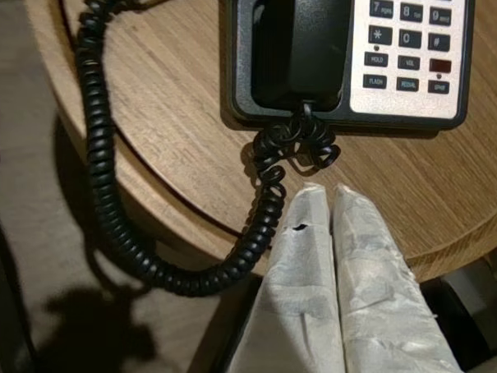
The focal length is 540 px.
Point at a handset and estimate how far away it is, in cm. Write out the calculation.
Position in the image: (300, 35)
Edges: (261, 10), (350, 22)
Span in the image = √((350 − 261)² + (22 − 10)²) = 90 px
Real span ≈ 4.6 cm
Distance from the camera = focal length × real span ÷ span in the image = 540 × 4.6 ÷ 90 = 27.6 cm
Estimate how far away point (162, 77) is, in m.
0.311
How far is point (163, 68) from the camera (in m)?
0.311
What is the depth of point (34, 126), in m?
0.842
